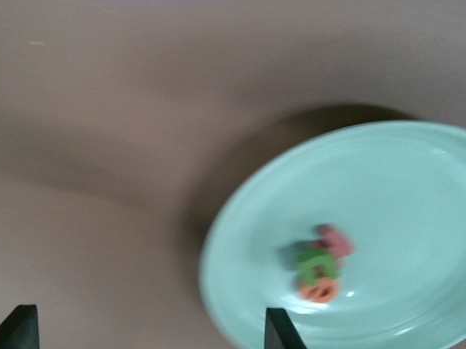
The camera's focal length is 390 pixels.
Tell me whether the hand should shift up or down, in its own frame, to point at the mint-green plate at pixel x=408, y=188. up
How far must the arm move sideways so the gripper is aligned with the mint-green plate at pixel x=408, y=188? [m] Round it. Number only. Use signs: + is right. 0.15
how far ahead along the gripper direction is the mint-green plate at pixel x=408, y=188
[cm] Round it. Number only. 7
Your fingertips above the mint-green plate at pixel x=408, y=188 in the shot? no
